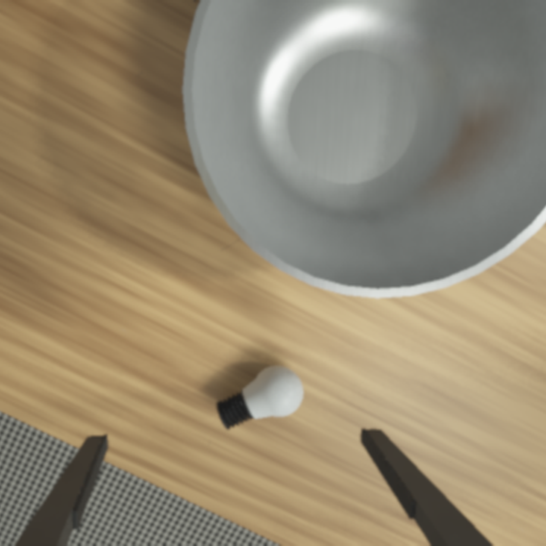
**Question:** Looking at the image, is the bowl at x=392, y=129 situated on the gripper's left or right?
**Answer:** right

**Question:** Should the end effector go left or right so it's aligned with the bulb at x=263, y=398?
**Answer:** right

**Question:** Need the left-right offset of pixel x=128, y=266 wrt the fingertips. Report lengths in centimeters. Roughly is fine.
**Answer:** 5 cm to the left

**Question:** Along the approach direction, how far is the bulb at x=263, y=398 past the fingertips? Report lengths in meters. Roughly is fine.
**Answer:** 0.04 m

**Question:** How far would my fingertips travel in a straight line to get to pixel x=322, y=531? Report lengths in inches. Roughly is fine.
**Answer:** 4 in

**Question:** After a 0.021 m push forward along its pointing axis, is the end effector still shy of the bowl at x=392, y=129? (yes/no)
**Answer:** yes

